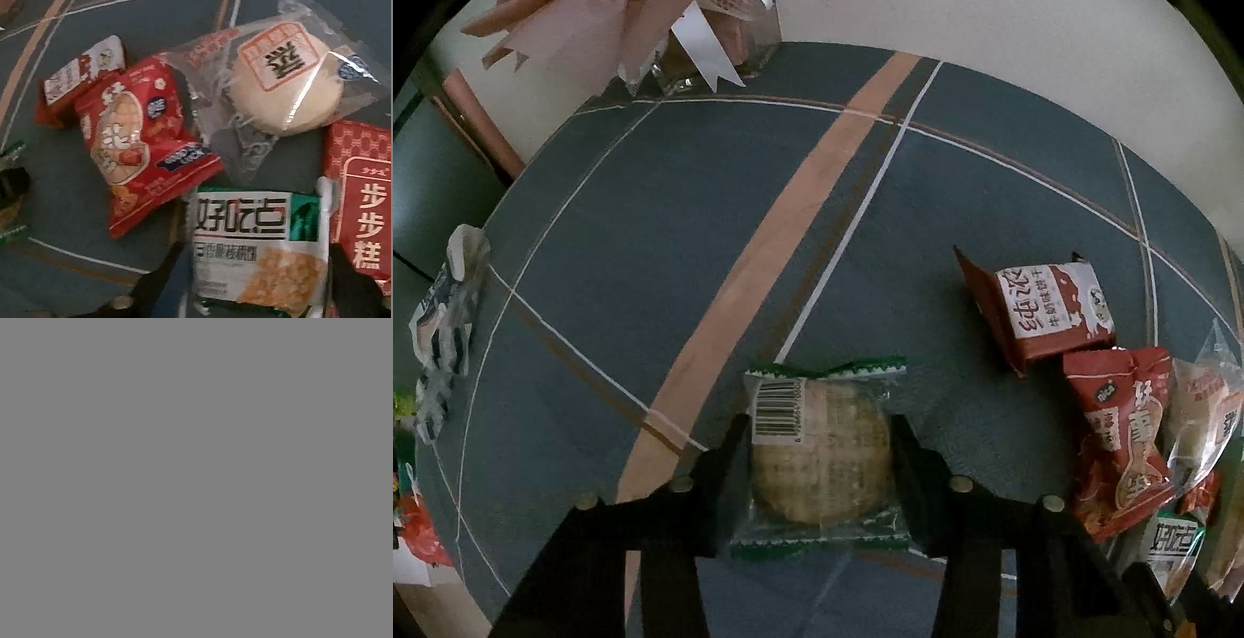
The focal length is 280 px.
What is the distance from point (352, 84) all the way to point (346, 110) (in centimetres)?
1.5

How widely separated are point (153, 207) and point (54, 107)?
0.350ft

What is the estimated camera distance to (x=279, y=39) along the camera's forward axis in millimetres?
112

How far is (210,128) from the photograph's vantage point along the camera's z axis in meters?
0.138

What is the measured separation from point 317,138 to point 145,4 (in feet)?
0.627

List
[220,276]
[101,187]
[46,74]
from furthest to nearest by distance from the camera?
[46,74], [101,187], [220,276]

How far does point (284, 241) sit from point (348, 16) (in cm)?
16.8

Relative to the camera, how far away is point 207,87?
0.435 ft

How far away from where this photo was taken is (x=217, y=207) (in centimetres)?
12.1

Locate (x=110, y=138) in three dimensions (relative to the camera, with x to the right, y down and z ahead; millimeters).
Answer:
(-43, -10, 137)

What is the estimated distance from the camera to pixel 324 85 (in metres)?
0.113

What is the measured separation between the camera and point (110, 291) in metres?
0.147

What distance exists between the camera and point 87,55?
187 mm

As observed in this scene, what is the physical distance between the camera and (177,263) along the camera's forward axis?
102 mm

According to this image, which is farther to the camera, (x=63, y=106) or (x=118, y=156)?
(x=63, y=106)

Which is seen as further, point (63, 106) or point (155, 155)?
point (63, 106)

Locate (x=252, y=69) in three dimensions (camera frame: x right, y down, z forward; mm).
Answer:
(24, -40, 119)

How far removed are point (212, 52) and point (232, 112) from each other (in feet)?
0.101

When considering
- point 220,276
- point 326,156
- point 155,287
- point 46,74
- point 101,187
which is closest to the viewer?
point 155,287

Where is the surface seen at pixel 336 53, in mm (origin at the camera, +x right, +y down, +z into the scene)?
(62, -49, 110)

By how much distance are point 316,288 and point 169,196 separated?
7.9 cm

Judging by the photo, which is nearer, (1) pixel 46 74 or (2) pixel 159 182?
(2) pixel 159 182

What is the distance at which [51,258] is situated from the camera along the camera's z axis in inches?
6.56
